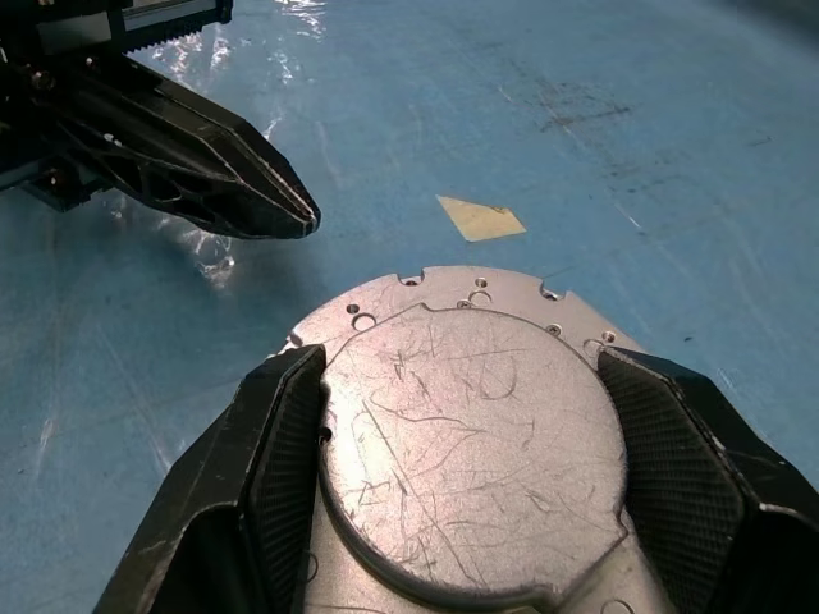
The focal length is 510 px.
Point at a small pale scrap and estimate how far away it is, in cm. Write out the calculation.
Position in the image: (481, 223)
Edge pixels: (451, 217), (524, 231)
Size in the image = √((524 − 451)² + (231 − 217)²) = 74 px
Real size ≈ 2.8 cm
Depth = focal length × real size ÷ size in the image = 510 × 2.8 ÷ 74 = 19.3 cm
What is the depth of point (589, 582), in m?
0.078
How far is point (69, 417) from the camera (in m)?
0.135
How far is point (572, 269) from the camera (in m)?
0.180
